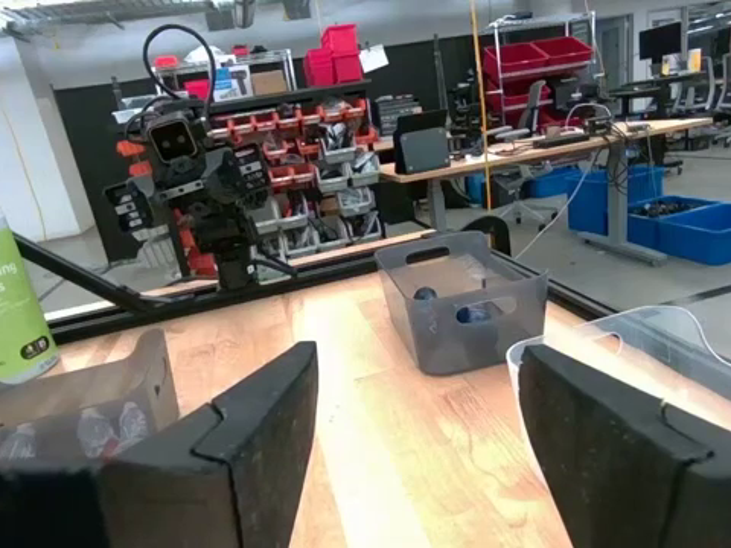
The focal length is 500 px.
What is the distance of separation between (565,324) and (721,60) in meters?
5.13

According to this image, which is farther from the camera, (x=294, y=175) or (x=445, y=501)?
(x=294, y=175)

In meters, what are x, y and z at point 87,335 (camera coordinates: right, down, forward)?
(-0.407, 0.090, 0.719)

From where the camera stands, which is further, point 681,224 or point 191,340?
point 681,224

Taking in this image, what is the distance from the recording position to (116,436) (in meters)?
0.36

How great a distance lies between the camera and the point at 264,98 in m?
2.13

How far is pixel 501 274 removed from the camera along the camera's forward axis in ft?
2.04

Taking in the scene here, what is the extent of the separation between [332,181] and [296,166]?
0.601ft

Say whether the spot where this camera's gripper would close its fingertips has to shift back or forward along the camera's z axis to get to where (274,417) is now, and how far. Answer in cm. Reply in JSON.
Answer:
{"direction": "back", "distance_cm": 3.5}

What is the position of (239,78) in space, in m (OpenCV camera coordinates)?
(-0.549, -0.853, 2.153)

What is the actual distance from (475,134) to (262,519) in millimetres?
2985

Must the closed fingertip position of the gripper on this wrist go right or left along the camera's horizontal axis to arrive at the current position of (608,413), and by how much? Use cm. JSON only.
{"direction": "right", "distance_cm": 2.4}

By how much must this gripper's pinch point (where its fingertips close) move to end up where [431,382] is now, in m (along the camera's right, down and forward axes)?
(0.051, 0.083, 0.352)

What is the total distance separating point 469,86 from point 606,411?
3.87 meters

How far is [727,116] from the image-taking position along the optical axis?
454.2 centimetres

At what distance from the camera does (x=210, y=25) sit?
153.17 inches

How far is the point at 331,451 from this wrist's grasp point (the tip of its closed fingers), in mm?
309

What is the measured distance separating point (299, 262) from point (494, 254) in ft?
1.16

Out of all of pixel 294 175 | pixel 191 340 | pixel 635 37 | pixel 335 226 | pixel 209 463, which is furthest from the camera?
pixel 635 37

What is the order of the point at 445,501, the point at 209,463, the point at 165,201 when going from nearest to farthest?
the point at 209,463
the point at 445,501
the point at 165,201

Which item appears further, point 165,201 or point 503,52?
point 503,52

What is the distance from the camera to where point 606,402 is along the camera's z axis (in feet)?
0.24

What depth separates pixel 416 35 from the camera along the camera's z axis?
408.8 cm

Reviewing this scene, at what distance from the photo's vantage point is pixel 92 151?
3459mm

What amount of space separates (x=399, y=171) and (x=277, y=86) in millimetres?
675

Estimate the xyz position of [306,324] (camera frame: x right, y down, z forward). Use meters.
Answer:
(-0.076, 0.066, 0.639)

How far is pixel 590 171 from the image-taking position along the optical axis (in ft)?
10.14
